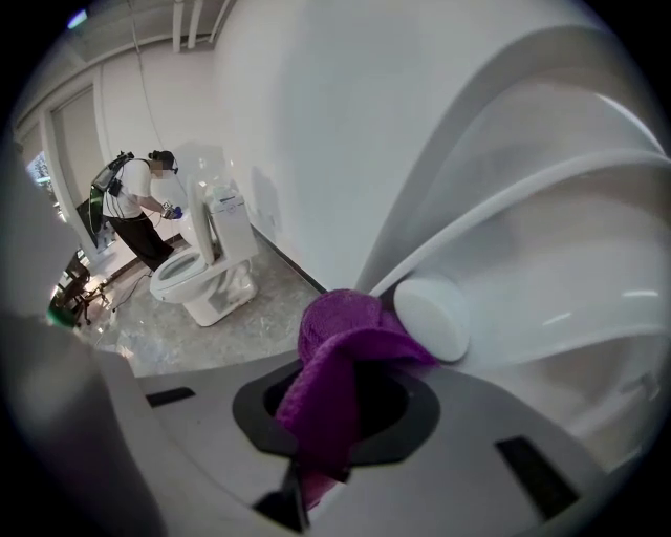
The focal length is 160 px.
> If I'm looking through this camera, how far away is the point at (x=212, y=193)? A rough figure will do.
approximately 60 cm
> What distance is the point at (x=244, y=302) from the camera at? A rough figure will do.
approximately 103 cm
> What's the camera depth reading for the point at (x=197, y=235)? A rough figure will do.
approximately 59 cm
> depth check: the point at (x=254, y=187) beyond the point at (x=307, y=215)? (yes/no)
yes
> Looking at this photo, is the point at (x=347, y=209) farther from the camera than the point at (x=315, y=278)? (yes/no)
no
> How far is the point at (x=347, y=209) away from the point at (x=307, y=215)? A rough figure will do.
approximately 30 cm
